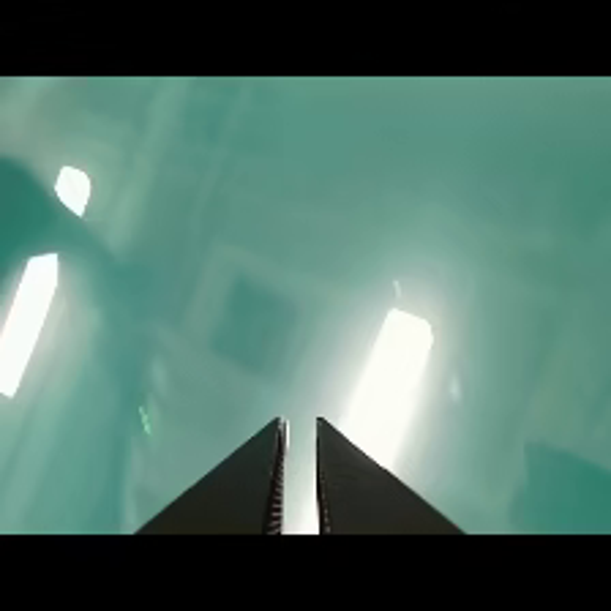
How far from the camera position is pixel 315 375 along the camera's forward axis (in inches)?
15.43

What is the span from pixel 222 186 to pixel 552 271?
0.22 metres

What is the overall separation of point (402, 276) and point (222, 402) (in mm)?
141

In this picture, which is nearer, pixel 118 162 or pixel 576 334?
pixel 576 334

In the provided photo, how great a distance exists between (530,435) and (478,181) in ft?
0.48

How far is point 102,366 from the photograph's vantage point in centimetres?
45.4

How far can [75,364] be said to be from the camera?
1.530ft

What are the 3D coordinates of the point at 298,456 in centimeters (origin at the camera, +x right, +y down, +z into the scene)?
(2.0, 7.2, 38.5)

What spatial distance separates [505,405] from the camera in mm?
344

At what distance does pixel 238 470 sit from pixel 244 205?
0.32m

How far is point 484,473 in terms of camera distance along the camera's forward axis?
1.128 ft

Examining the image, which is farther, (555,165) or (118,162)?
(118,162)

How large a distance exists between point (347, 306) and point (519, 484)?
0.14 m

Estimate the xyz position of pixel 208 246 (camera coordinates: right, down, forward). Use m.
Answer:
(-0.040, -0.065, 0.434)

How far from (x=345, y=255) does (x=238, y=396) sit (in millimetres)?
114

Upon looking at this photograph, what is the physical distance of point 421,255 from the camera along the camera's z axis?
0.37 meters

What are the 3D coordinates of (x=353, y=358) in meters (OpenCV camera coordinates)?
(0.054, 0.012, 0.384)

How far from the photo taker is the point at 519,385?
0.34 m

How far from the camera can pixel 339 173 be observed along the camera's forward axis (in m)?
0.40

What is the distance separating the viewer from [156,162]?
463 mm

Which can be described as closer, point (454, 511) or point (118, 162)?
point (454, 511)
